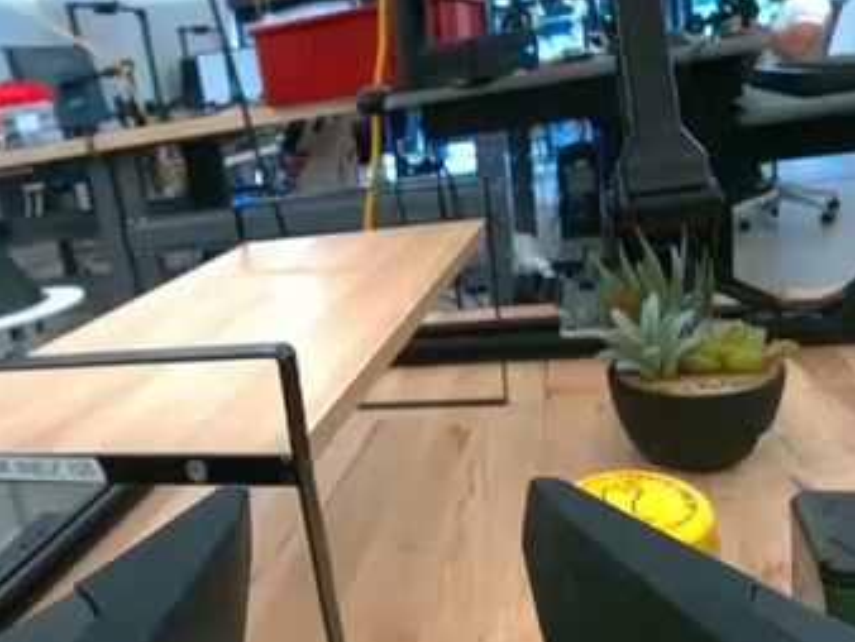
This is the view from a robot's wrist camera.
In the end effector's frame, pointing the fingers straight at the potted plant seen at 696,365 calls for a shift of 21 cm to the right and 10 cm down.
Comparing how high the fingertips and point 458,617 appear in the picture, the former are higher.
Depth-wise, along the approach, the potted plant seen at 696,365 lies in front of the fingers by 35 cm.
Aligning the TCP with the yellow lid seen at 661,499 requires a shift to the right.
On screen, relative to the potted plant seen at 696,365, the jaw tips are lower.
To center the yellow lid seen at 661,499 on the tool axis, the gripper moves 10 cm to the right and 7 cm down.
